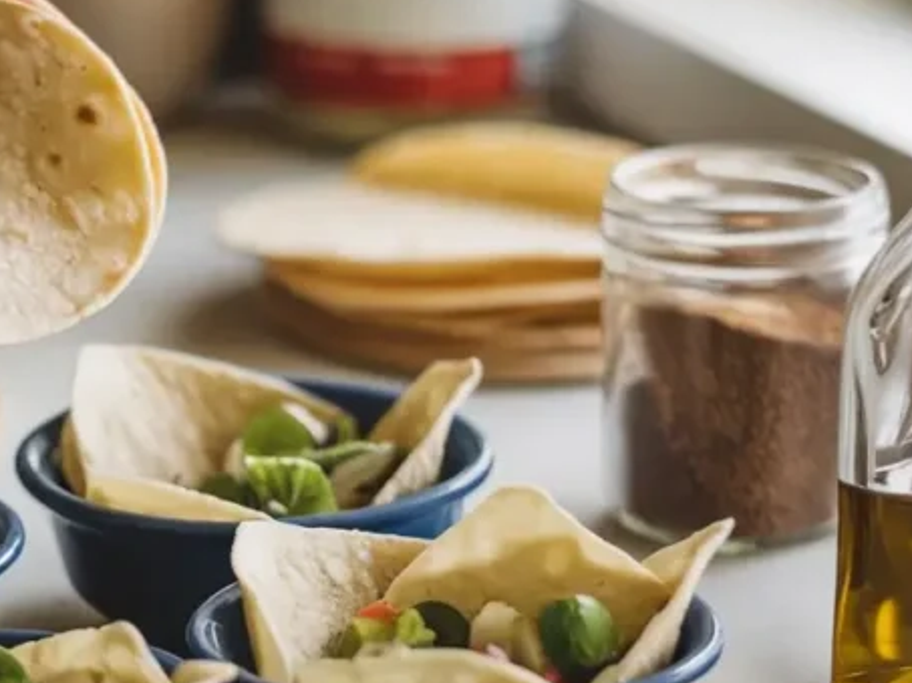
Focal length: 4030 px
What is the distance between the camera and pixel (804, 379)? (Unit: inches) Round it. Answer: Somewhere near 39in.
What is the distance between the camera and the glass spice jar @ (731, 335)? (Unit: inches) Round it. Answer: Somewhere near 39in.
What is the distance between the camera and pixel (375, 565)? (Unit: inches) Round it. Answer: Somewhere near 35in.
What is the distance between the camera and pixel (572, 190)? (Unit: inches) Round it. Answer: Somewhere near 49in.
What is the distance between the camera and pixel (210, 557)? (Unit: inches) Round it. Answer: Somewhere near 36in.
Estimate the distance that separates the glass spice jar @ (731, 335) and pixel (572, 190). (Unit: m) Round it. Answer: It's about 0.25m.
